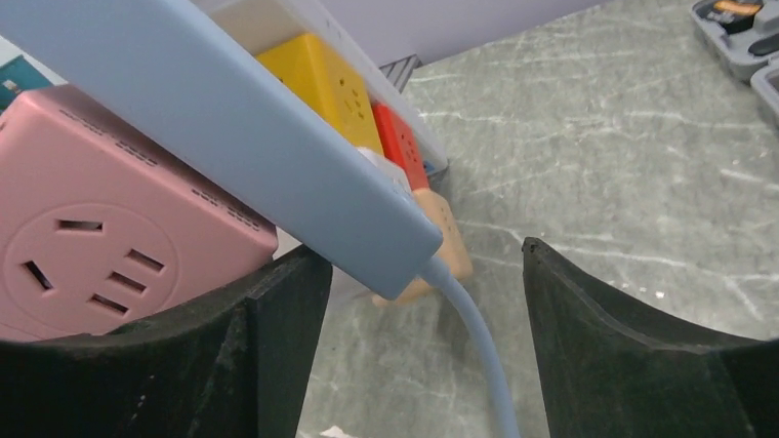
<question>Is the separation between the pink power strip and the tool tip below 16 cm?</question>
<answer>Yes.</answer>
